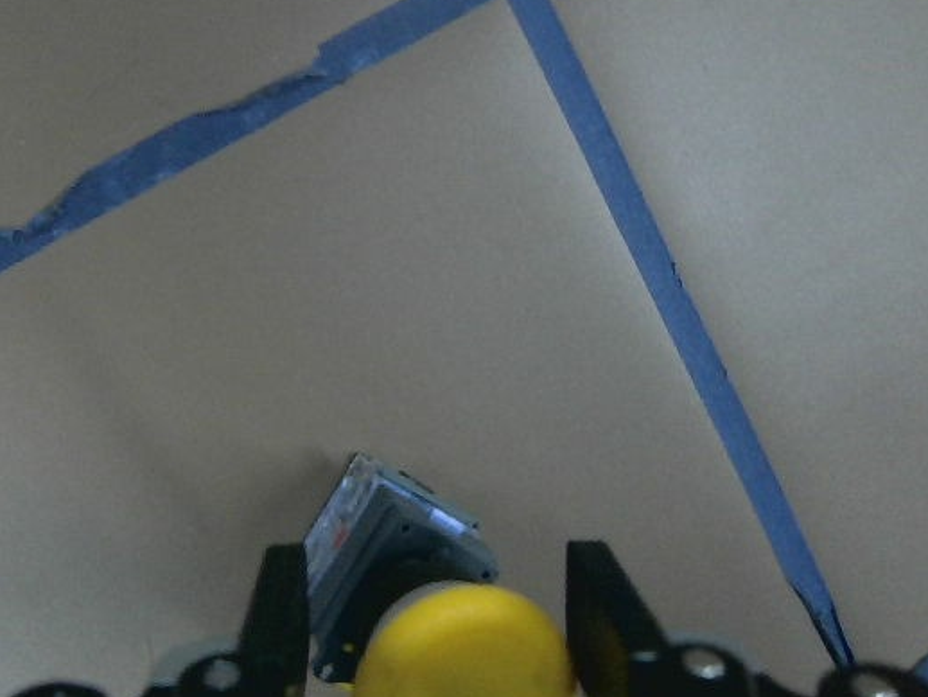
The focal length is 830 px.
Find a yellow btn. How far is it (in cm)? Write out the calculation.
Location: (464, 660)
Endpoints: (367, 652), (568, 652)
Apparent size = 568 − 367 = 201 px
Actual size ≈ 3.4 cm
Depth = focal length × actual size ÷ apparent size = 830 × 3.4 ÷ 201 = 14.0 cm
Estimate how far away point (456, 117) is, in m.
0.203
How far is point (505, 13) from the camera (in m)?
0.203
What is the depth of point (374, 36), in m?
0.197
